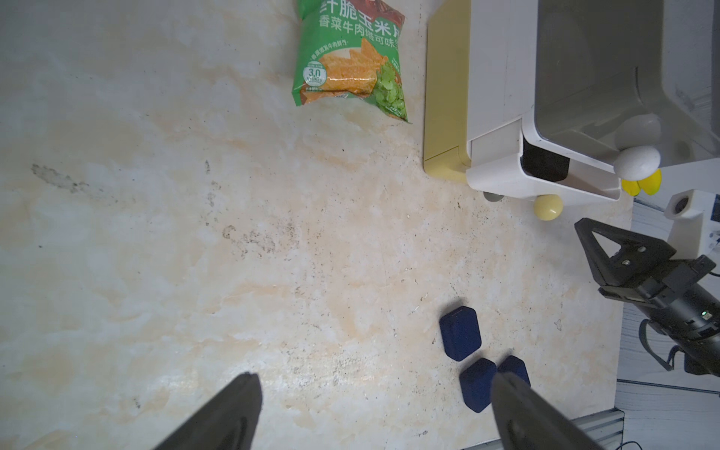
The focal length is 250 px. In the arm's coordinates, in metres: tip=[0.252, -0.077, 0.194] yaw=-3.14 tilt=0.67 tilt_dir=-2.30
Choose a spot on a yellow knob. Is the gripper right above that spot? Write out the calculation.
Yellow knob: at (548, 203)
Spot straight below the gripper: (283, 293)
Error right in the picture ≈ 0.265 m
Error up in the picture ≈ 0.090 m
Picture right, in the arm's axes = (cos(yaw), sin(yaw)) = (cos(-3.14), sin(-3.14)) = (-1.000, -0.002)
Picture up, in the arm's axes = (-sin(yaw), cos(yaw)) = (0.002, -1.000)
Move = error right * picture right + error up * picture up = 0.265 * (-1.000, -0.002) + 0.090 * (0.002, -1.000) = (-0.265, -0.091) m
Target = tip + move = (0.252, -0.077) + (-0.265, -0.091) = (-0.013, -0.168) m
Length of the move = sqrt((-0.265)^2 + (-0.091)^2) = 0.280 m
Lined up (within 0.02 m)? 0.280 >= 0.02, so no
